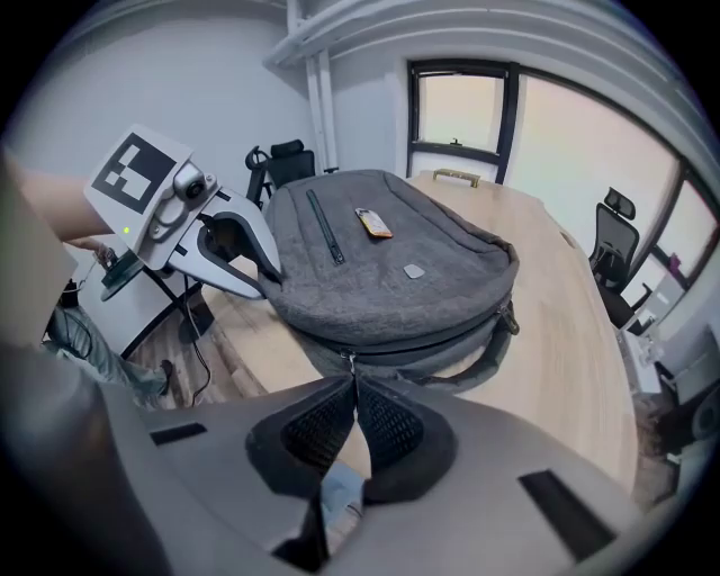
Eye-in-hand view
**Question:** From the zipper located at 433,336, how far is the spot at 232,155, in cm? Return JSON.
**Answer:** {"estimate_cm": 198.7}

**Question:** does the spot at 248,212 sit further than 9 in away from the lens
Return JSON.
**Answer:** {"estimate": false}

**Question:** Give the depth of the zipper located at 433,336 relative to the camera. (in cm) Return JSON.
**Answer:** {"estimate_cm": 12.4}

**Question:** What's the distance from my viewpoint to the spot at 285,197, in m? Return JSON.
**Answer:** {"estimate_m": 0.273}

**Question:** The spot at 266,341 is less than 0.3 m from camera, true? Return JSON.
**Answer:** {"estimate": true}

